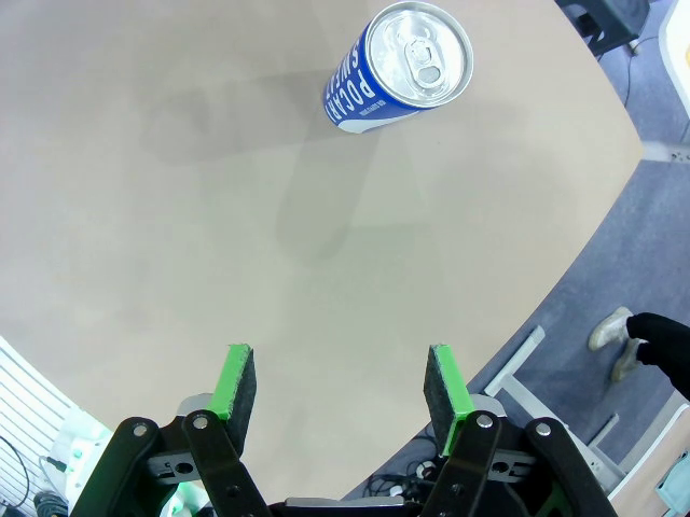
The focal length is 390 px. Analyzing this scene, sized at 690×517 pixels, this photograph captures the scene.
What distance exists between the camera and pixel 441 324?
336mm

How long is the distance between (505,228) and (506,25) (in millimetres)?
188

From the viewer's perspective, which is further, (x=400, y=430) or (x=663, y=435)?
(x=663, y=435)

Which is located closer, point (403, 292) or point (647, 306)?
point (403, 292)

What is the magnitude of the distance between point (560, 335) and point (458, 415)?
1.62 meters

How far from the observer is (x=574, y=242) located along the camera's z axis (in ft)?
1.14

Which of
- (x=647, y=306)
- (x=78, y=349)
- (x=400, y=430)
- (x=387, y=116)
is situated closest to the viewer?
(x=387, y=116)

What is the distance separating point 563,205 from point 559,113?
8.9 centimetres

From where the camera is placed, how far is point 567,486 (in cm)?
7.1

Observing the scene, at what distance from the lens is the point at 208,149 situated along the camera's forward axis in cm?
26.4

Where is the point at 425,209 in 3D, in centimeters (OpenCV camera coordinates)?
(6.3, -4.6, 30.8)

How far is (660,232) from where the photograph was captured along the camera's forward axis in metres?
1.47

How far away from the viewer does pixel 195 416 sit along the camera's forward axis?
0.302 feet

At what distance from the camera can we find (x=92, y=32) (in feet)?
0.72

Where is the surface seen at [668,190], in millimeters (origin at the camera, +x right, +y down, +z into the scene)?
(1592, -381, 1431)

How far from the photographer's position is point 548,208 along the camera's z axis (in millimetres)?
332

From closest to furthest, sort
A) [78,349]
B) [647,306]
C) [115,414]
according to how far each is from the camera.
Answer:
1. [78,349]
2. [115,414]
3. [647,306]

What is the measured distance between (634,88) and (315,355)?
6.057 ft

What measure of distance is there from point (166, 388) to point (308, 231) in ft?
0.60

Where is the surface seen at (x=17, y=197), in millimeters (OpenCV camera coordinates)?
(-273, -57, 236)

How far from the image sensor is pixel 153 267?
27.6 centimetres

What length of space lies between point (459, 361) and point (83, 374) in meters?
0.35

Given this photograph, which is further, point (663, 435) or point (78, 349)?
point (663, 435)
